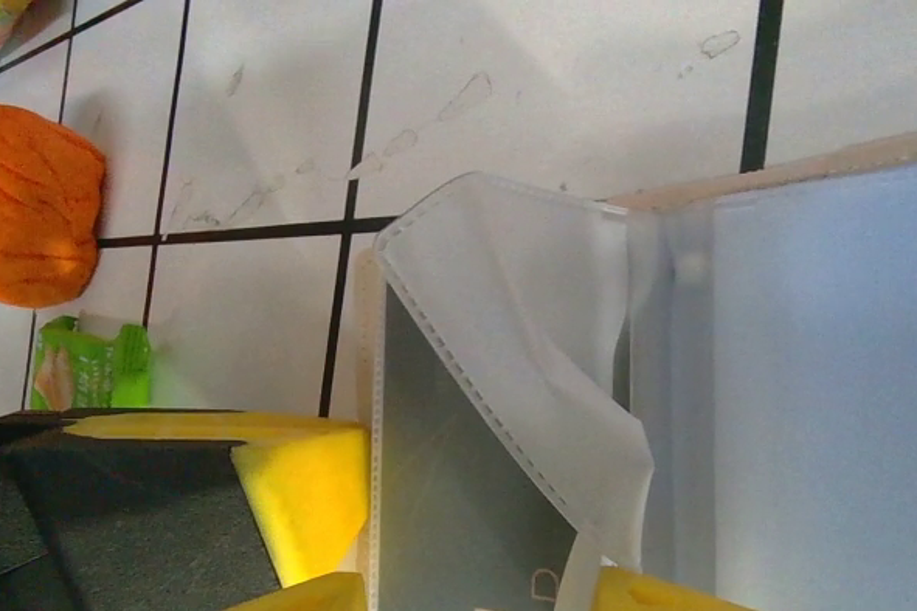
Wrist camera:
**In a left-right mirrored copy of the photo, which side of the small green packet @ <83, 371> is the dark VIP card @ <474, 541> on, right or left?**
left

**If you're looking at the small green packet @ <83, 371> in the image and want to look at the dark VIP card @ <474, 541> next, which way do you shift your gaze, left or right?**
right

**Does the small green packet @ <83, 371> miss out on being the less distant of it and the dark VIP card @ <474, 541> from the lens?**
yes

